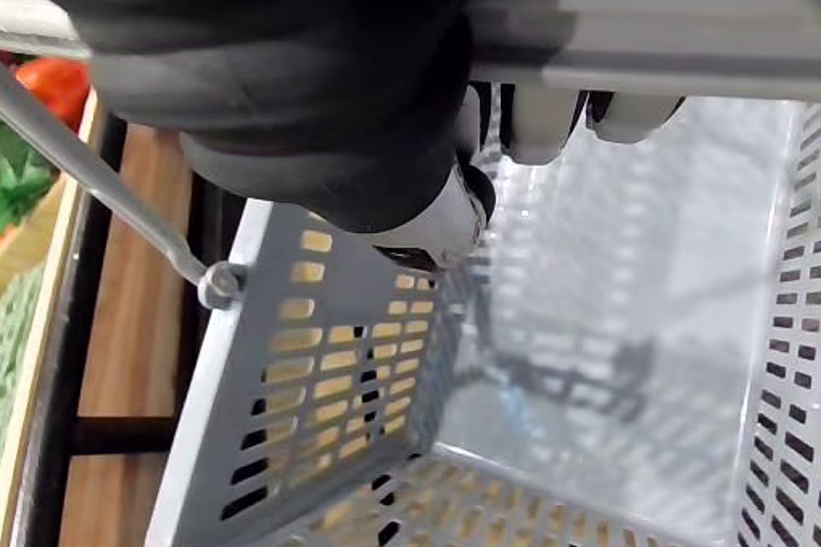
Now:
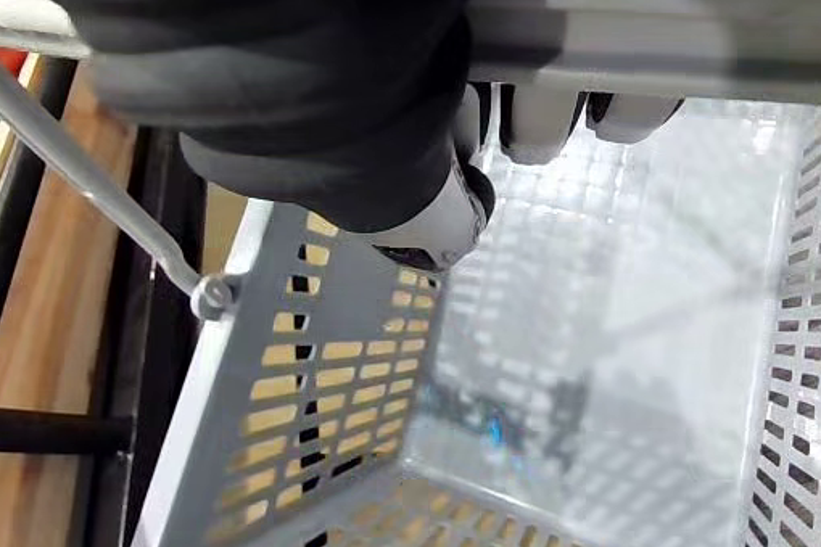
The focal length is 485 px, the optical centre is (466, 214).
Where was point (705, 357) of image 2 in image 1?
[724, 329]
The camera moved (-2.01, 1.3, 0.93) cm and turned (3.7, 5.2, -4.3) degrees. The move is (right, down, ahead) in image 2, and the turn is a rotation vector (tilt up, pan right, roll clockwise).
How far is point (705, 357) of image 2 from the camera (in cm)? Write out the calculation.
Match in image 1: (724, 329)
Lens distortion: small
With the camera's turn undone = (724, 329) rotated by (-3.7, -5.2, 4.3) degrees = (664, 374)
Disparity in x = 664 − 705 = -41 px
Pixels from centre = 664 − 466 = 198 px
Depth = (focal length × move right − pixels from centre × move ahead) / disparity = (485 × (-2.01) − 198 × 0.93) / (-41) = (-974.85 − 184.14) / (-41) = -1158.99 / (-41) = 28.3 cm
